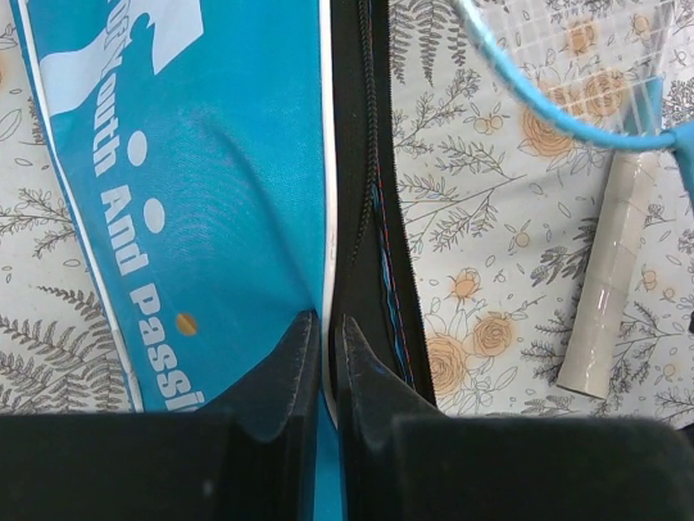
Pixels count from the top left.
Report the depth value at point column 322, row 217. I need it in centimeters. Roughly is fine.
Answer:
14 cm.
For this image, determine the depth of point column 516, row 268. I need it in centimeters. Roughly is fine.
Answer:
33 cm.
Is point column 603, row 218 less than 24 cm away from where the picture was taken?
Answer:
No.
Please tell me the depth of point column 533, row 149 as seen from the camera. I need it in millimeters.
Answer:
322 mm.
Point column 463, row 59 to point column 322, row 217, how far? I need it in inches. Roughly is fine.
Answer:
9 in.
